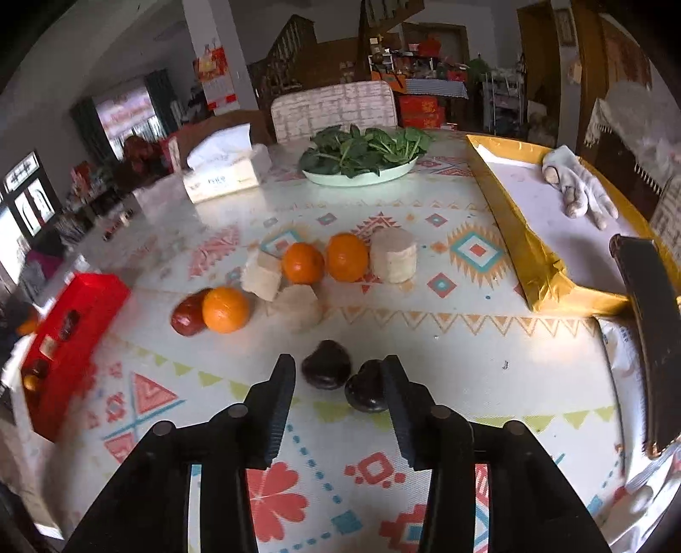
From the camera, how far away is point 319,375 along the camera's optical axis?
0.13m

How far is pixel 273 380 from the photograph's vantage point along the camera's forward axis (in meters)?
0.10

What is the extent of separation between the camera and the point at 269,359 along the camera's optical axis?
16.6cm

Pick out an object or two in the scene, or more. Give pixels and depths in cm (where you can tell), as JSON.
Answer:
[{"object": "gold tray", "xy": [532, 263], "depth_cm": 14.3}, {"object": "glove", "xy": [574, 186]}, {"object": "red fruit", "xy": [185, 320], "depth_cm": 17.6}, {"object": "red tray", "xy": [85, 298]}, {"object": "tissue box", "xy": [220, 175], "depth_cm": 35.9}]

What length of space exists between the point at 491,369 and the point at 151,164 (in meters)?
4.08

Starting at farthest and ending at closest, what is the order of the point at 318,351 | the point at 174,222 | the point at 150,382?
the point at 174,222
the point at 150,382
the point at 318,351

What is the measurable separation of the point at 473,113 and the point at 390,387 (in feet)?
13.30

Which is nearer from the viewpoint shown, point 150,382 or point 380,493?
point 380,493

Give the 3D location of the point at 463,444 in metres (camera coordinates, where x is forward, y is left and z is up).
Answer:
(0.059, -0.036, -0.042)

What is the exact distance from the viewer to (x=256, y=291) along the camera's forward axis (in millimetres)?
184

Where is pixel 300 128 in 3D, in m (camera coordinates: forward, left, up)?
(0.734, 0.120, 0.546)

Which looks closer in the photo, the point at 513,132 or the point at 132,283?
the point at 132,283

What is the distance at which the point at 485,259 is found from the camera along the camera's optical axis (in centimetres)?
19.0

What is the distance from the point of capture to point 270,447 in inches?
2.69

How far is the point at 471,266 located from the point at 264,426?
18.6 centimetres

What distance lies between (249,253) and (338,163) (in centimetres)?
16.7

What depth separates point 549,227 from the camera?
0.656 ft

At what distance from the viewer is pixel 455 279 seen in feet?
0.60
